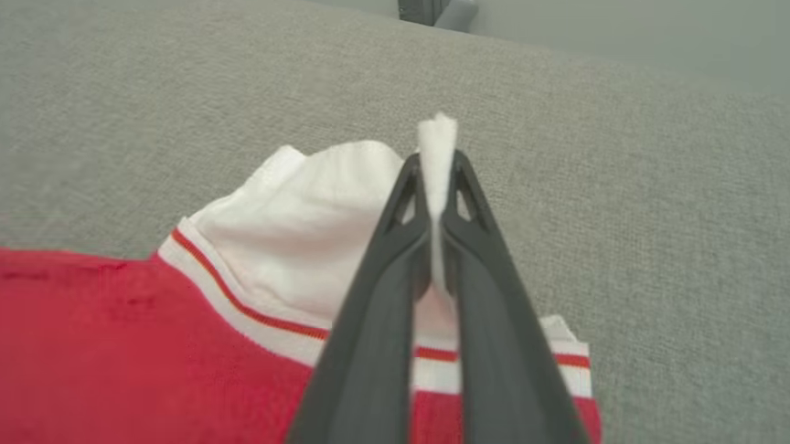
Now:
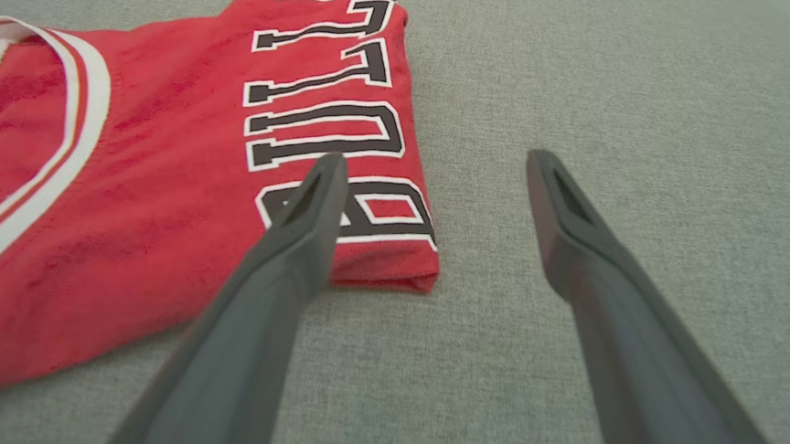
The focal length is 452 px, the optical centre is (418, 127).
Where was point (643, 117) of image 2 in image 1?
out of view
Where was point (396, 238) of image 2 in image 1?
out of view
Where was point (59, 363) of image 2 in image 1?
out of view
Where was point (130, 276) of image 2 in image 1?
out of view
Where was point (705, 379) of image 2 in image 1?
on the gripper
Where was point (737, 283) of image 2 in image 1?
out of view
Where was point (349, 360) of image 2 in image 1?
out of view
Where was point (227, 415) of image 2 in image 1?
on the gripper
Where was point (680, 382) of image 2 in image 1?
on the gripper
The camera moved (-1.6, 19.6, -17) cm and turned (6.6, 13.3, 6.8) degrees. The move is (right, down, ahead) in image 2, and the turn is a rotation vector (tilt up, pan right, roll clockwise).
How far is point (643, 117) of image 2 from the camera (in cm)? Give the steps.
Match in image 1: out of view, so can't triangulate
Estimated depth ~ 24.9 cm
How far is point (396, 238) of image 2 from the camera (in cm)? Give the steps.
Match in image 1: out of view, so can't triangulate
Estimated depth ~ 15.5 cm
